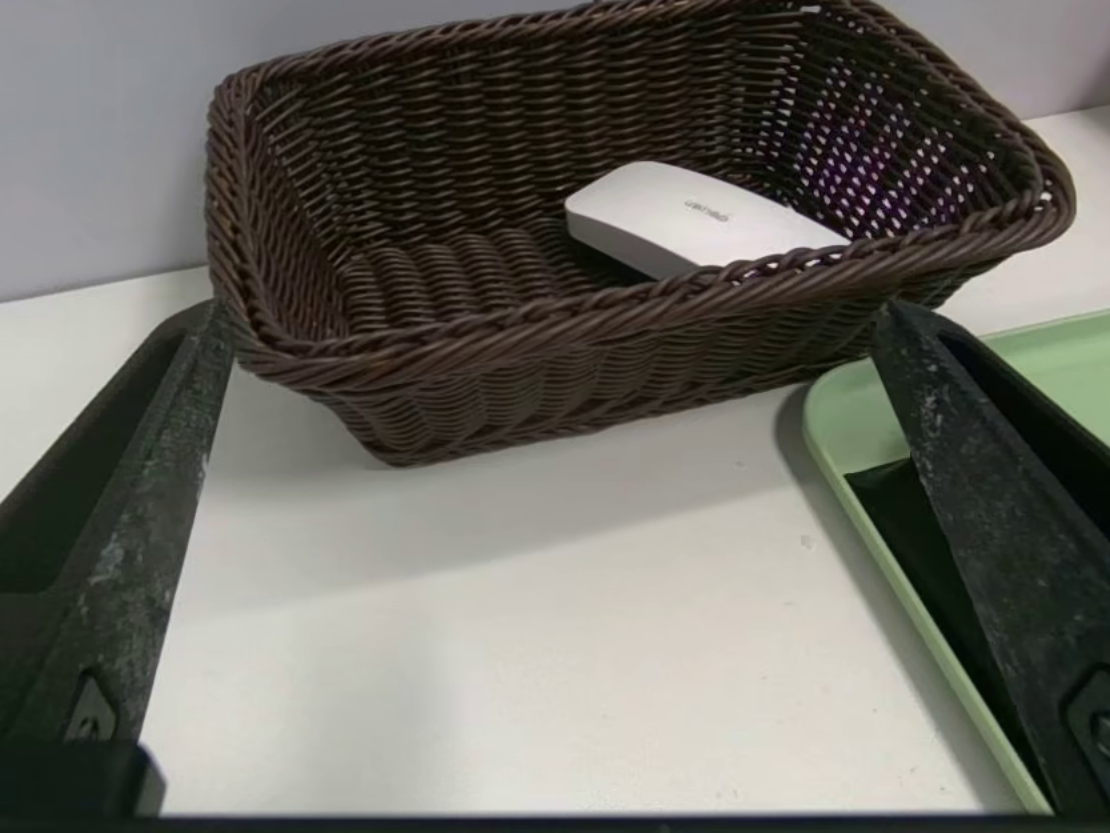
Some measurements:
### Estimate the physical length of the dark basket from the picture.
29.4 cm

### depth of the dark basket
26.4 cm

